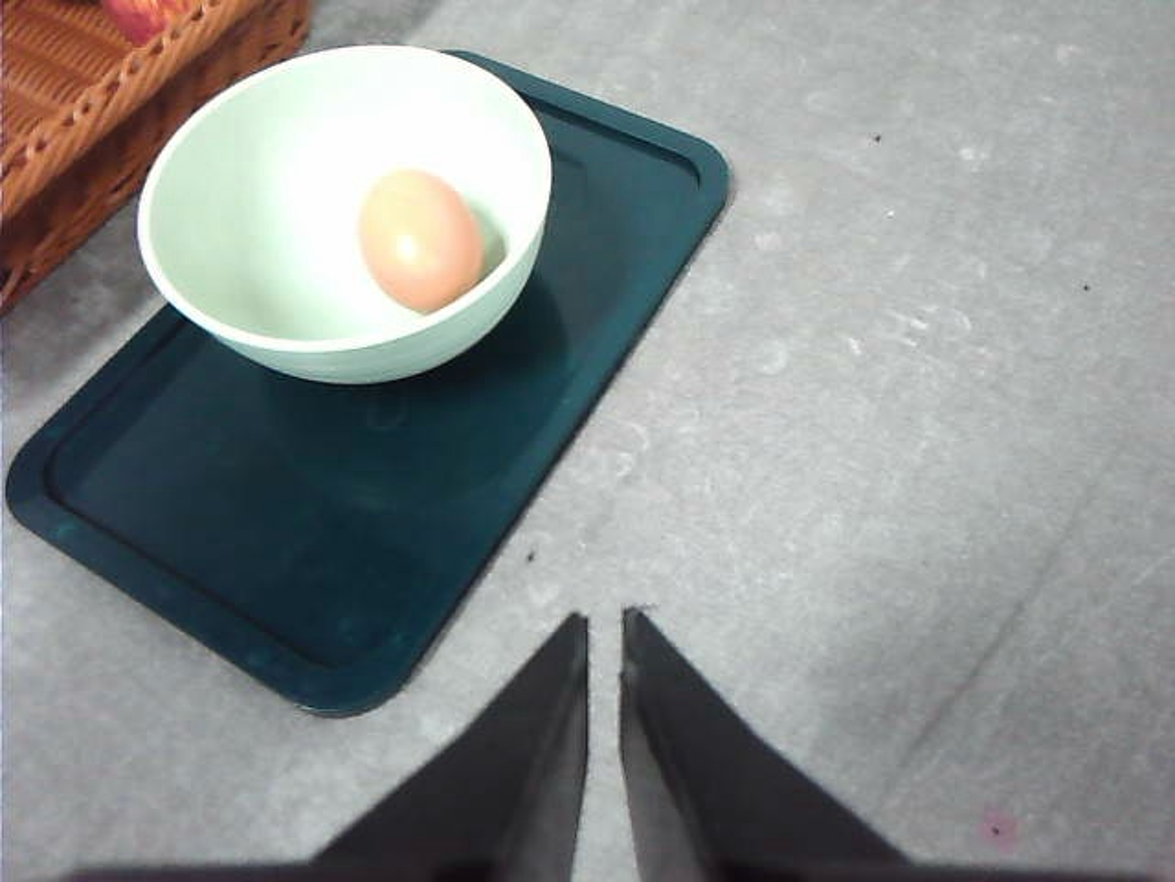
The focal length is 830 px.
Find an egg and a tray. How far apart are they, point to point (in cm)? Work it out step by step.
Egg: pixel (419, 241), depth: about 28.3 cm
Tray: pixel (369, 533), depth: about 27.6 cm
Difference in the image plane: about 10.0 cm
Depth difference = 28.3 - 27.6 = 0.7 cm
Total distance = sqrt(difference in the image plane^2 + depth difference^2) = sqrt(10.0^2 + 0.7^2) = 10.0 cm
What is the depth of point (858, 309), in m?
0.322
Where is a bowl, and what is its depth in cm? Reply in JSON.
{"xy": [278, 276], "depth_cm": 30.8}
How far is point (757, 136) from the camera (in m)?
0.367
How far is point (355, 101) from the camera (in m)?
0.310
